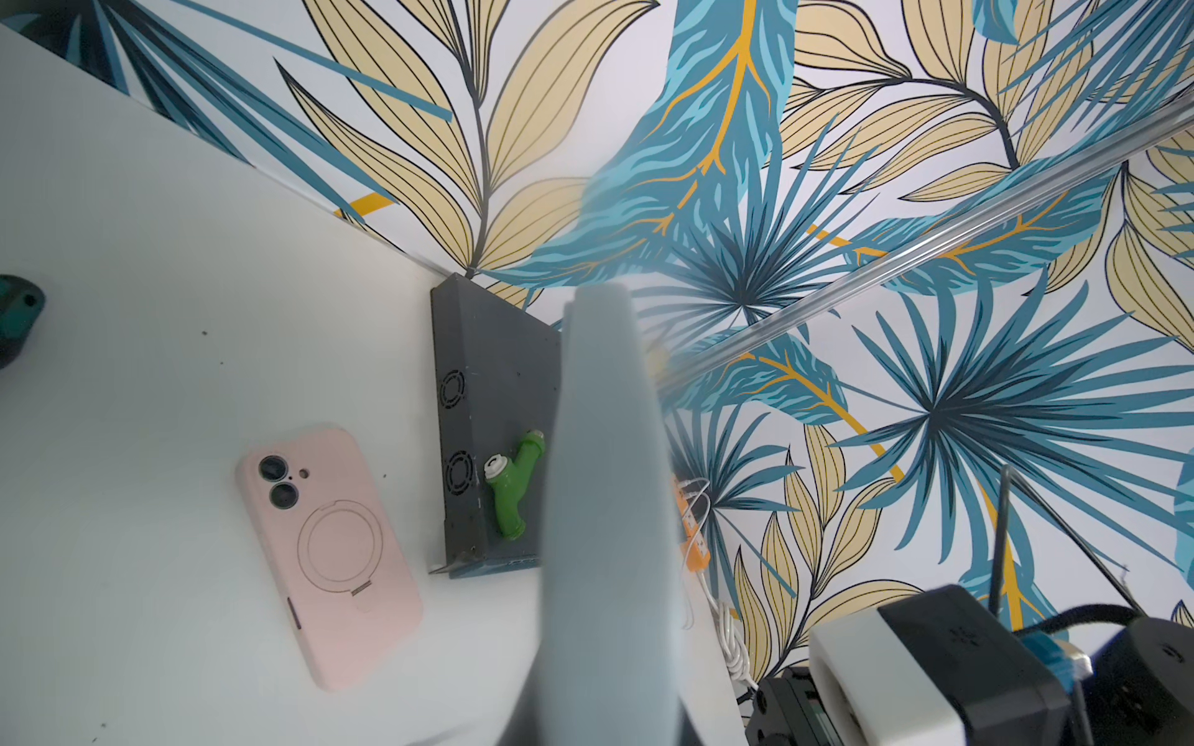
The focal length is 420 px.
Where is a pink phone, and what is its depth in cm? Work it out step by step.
Position in the image: (342, 576)
Edges: (287, 443), (377, 664)
Size in pixels = sqrt((377 - 287)^2 + (664 - 443)^2) = 239 px
True size ≈ 14.9 cm
Depth = focal length * true size / size in pixels = 420 * 14.9 / 239 = 26.2 cm
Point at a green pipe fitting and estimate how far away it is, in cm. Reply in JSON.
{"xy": [507, 475], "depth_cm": 36.4}
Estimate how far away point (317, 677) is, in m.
0.249
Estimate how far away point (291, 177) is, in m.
0.392
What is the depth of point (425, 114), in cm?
37.7
